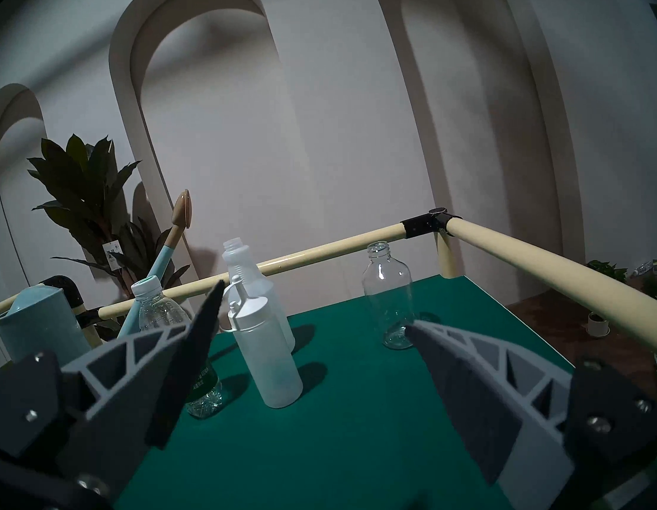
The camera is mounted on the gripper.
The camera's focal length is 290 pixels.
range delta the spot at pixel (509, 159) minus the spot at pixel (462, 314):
1066mm
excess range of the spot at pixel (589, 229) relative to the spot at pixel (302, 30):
223mm
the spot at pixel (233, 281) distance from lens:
306mm
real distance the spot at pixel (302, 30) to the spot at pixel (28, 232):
2048mm
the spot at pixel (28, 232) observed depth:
1479mm
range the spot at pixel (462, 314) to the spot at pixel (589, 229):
1541mm
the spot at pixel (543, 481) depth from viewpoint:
52mm
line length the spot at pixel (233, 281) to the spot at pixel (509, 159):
1671mm
